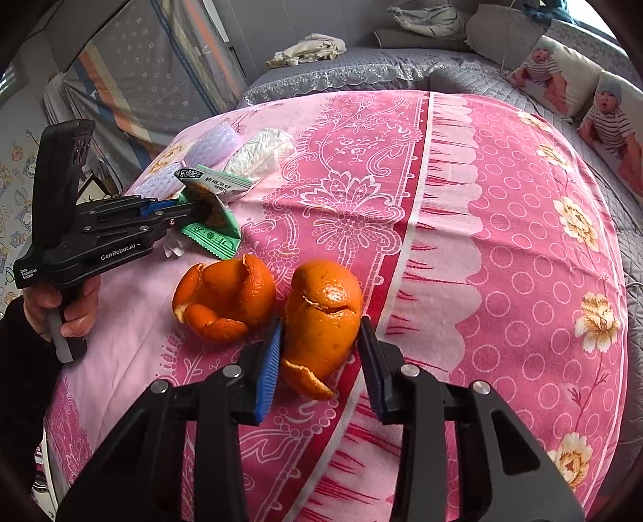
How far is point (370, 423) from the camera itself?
10.0cm

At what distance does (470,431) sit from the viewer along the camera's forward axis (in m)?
0.051

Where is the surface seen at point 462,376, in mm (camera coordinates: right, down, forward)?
(68, 56, 95)

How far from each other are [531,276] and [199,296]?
19.9 centimetres

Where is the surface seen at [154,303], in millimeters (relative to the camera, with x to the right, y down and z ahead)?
(-147, 37, 179)

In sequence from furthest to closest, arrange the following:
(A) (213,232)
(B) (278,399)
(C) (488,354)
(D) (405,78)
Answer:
(D) (405,78) → (A) (213,232) → (B) (278,399) → (C) (488,354)

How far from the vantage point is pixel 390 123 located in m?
0.223

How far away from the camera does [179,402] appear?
62mm

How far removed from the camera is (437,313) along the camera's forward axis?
4.59 inches

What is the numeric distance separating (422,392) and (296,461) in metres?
0.081

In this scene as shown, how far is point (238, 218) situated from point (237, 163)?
0.053m

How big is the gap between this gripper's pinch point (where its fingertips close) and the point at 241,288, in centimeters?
5.0

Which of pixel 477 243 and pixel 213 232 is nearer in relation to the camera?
pixel 477 243

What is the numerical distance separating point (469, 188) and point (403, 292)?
0.317 feet

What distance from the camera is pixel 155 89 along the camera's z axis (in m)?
1.194

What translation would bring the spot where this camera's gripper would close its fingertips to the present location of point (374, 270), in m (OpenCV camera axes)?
(0.030, -0.031, 0.013)

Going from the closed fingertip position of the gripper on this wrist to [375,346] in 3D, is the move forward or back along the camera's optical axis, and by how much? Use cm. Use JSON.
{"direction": "back", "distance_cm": 3.5}

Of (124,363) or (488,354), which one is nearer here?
(488,354)

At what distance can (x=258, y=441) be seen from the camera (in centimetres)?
10.4

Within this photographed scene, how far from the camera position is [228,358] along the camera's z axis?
0.138 meters

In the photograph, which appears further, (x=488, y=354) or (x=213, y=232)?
(x=213, y=232)

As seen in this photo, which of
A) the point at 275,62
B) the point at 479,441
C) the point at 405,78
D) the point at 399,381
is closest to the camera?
the point at 479,441

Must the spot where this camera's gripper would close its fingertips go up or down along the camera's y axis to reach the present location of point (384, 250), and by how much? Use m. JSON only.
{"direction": "up", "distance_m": 0.043}

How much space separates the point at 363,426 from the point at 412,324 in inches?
2.28

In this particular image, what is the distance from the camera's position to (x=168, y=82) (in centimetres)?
117.4

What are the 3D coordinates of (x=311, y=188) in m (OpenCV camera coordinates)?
(-0.008, -0.060, 0.198)

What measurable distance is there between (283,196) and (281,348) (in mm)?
134
